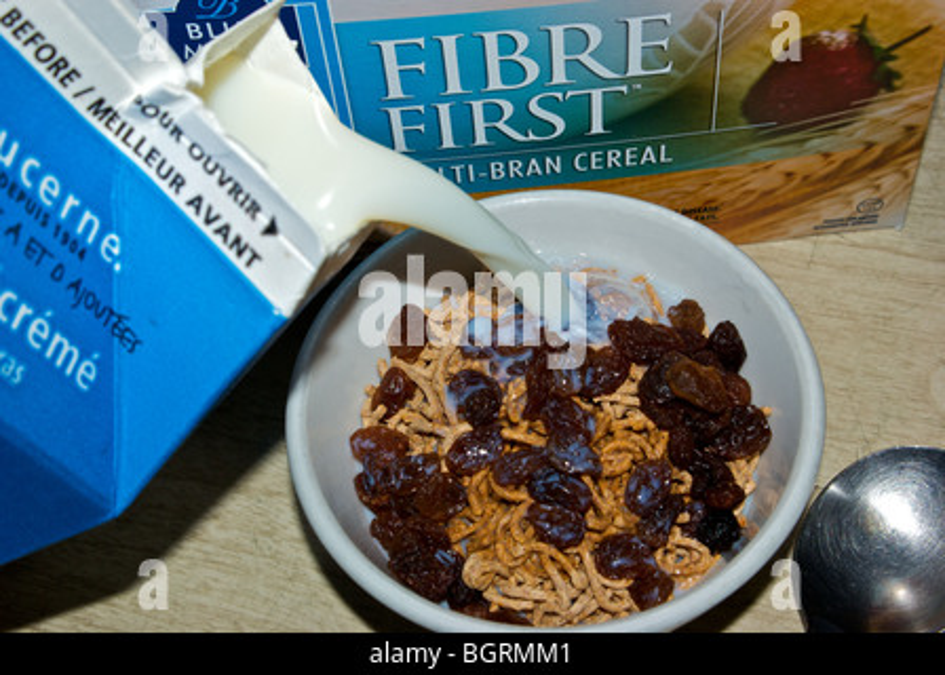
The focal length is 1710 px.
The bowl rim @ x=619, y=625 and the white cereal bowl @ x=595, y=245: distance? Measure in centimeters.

A straight line from the bowl rim @ x=619, y=625 to the white cereal bowl @ x=595, y=245 would be 13.4 centimetres long.

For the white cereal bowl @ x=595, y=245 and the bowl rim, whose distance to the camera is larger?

Between the bowl rim and the white cereal bowl @ x=595, y=245, the one that lies farther from the camera is the white cereal bowl.

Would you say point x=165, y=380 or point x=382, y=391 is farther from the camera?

Between point x=165, y=380 and point x=382, y=391, the greater distance from the camera belongs to point x=382, y=391.

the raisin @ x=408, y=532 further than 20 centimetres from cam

Yes

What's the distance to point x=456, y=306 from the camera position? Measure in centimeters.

From the viewpoint of this photo, point x=456, y=306 is 50.4 centimetres away.

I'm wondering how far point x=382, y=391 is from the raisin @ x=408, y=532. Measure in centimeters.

The Euclidean distance from the raisin @ x=408, y=532 to point x=382, y=391 measures 4.6 centimetres.

